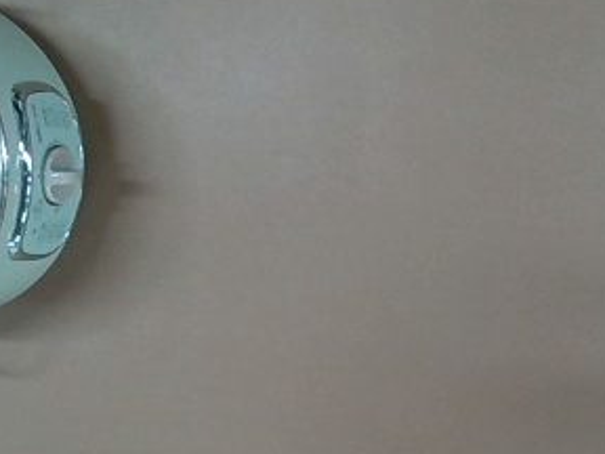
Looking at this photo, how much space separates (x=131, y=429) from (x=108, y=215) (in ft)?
0.582

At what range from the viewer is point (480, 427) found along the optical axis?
25.03 inches

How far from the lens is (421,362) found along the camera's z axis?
2.097 feet

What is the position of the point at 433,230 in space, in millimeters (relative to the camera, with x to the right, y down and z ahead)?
(103, 3, 629)

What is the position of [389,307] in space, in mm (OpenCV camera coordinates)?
(70, 64, 640)

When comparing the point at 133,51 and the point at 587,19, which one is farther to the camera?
the point at 133,51

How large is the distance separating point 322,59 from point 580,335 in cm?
29.3

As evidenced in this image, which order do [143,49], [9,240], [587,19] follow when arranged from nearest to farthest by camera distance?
[9,240] → [587,19] → [143,49]

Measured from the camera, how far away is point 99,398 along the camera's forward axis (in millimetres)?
684

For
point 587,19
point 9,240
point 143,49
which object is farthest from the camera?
point 143,49

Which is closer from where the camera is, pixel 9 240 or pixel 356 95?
pixel 9 240

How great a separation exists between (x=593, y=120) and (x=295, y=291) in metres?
0.265

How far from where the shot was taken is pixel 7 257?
0.570 meters

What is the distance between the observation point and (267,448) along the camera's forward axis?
66.5 cm

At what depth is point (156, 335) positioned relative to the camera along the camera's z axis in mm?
672

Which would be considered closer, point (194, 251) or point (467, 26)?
point (467, 26)

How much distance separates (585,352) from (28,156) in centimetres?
42.9

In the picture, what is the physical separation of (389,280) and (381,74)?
0.158 m

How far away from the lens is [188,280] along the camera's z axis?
664 millimetres

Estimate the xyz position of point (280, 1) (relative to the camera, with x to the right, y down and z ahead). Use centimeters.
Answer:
(-1.5, -17.0, 63.4)

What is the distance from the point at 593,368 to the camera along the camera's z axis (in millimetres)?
618

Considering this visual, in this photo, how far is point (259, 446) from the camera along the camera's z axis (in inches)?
26.24

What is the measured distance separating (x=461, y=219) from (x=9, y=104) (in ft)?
1.073
